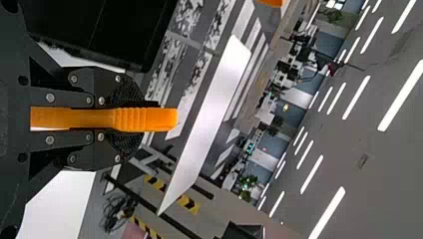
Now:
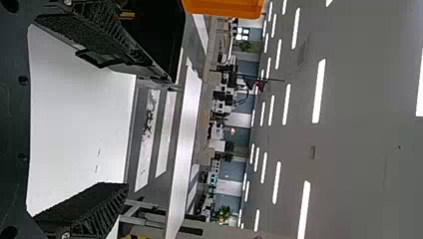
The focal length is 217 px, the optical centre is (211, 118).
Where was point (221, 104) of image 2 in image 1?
[283, 76]
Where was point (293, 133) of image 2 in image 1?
[350, 133]
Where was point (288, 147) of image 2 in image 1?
[338, 145]
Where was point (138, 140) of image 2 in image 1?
[179, 93]
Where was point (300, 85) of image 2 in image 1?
[382, 81]
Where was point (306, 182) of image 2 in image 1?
[342, 188]
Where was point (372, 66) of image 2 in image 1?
out of view
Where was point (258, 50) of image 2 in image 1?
[349, 25]
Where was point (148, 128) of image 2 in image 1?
[192, 85]
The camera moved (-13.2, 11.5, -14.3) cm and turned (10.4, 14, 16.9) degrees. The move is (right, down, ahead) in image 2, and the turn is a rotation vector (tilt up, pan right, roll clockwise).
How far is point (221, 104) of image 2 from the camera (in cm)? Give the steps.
Same point in image 1: (283, 76)
Lens distortion: small
With the camera's turn undone = (283, 76) rotated by (-10.4, -14, -16.9) degrees = (219, 106)
Parallax in x = 219 - 221 = -2 px, too small to triangulate
Depth: about 961.0 cm
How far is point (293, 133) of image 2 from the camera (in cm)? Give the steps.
Same point in image 1: (350, 133)
Lens distortion: small
With the camera's turn undone = (350, 133) rotated by (-10.4, -14, -16.9) degrees = (290, 139)
Parallax in y = 139 - 133 = 6 px, too small to triangulate
Depth: about 565.4 cm
